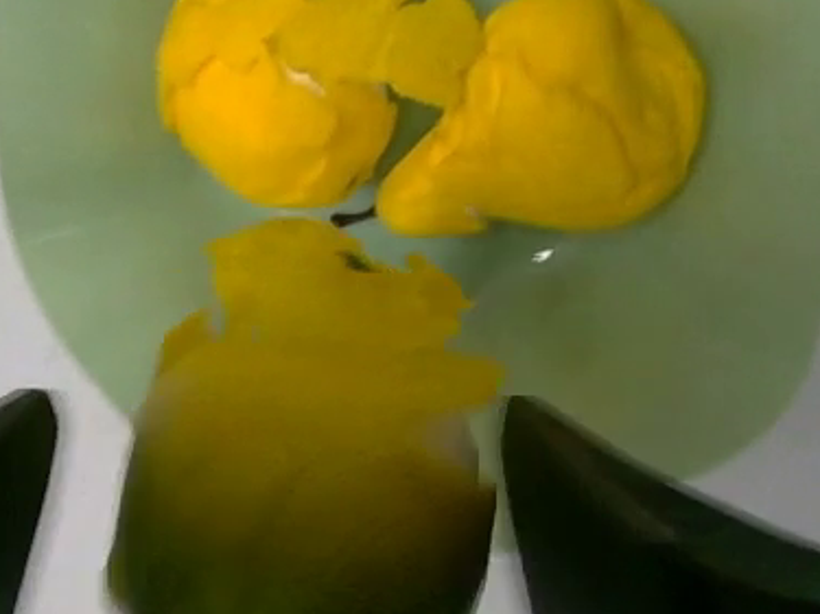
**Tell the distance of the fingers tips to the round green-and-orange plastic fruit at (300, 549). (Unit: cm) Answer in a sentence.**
The straight-line distance between the gripper tips and the round green-and-orange plastic fruit at (300, 549) is 3.6 centimeters.

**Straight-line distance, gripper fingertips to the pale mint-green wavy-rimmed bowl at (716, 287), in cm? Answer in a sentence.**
From the fingertips, the distance to the pale mint-green wavy-rimmed bowl at (716, 287) comes to 12.6 centimeters.

